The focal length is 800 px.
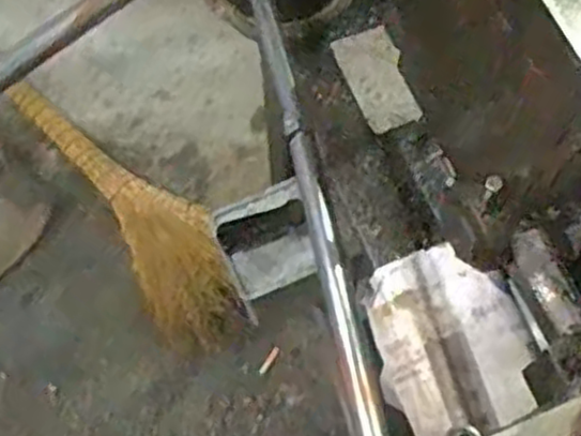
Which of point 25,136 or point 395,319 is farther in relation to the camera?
point 25,136

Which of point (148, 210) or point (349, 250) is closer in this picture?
point (349, 250)

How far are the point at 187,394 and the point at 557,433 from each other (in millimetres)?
986

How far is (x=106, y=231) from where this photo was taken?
1462 millimetres

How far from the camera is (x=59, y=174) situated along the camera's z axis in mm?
1480

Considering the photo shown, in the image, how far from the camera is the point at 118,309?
141.8cm

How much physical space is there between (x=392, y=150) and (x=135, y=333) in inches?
33.60

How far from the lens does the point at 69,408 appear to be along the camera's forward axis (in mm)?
1362

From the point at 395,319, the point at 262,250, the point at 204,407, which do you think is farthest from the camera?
the point at 204,407

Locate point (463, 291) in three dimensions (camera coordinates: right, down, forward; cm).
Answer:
(13.0, 5.5, 59.3)

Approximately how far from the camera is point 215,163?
5.101ft

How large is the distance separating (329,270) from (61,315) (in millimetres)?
1058

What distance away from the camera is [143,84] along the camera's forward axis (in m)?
1.555

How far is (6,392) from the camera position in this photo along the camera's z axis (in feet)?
4.481

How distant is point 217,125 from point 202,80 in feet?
0.308

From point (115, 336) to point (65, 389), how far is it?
11.8 cm

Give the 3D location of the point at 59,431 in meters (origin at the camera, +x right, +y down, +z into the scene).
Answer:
(-0.384, 0.354, 1.339)

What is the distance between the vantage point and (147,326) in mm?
1393

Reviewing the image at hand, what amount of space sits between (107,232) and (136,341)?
209mm

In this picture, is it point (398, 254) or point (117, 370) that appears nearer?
point (398, 254)

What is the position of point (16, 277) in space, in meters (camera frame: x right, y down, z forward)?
(-0.490, 0.107, 1.440)

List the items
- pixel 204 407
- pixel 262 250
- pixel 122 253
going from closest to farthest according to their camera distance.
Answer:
pixel 262 250, pixel 204 407, pixel 122 253

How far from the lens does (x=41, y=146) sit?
4.862ft
